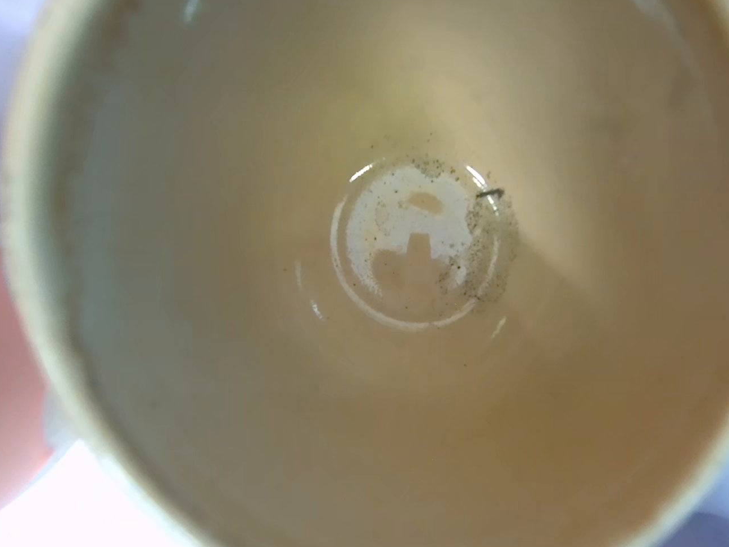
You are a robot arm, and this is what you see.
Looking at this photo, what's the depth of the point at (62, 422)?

It's about 12.0 centimeters away.

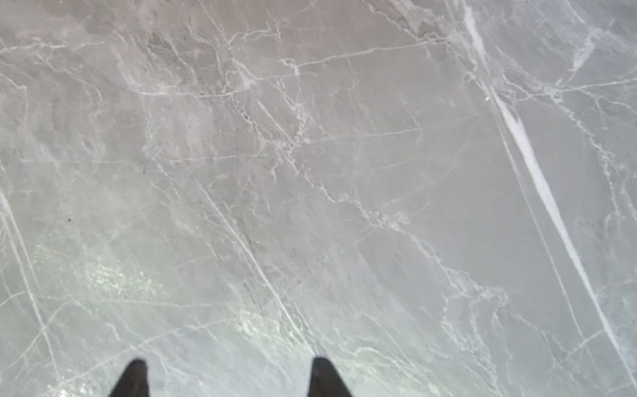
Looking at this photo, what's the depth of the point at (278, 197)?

It's about 20.1 centimeters away.

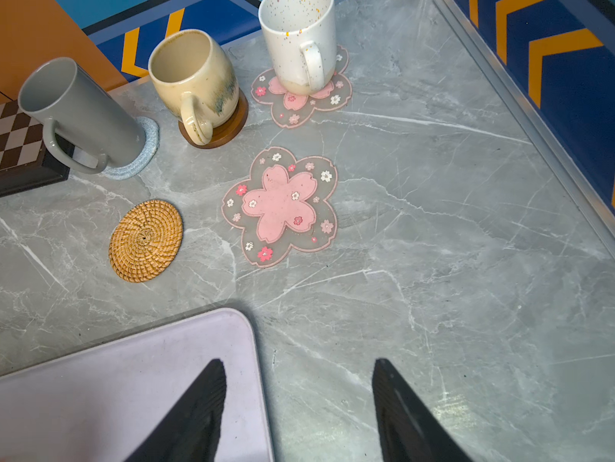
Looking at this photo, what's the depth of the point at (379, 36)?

It's about 38.8 centimeters away.

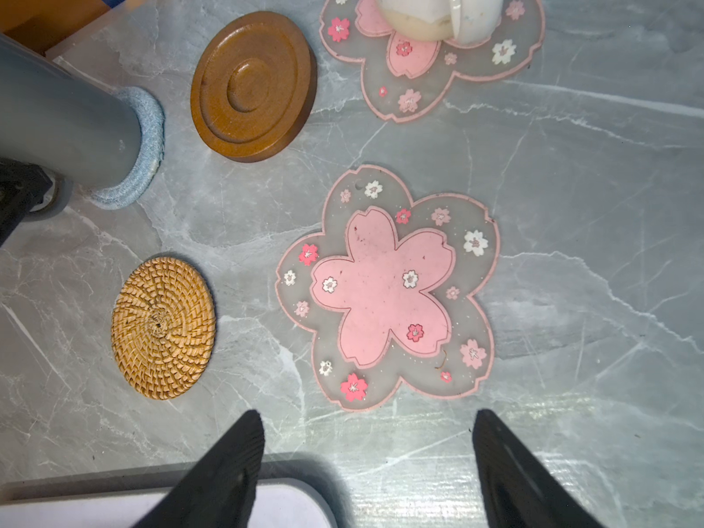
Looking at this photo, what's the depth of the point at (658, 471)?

It's about 14.6 centimeters away.

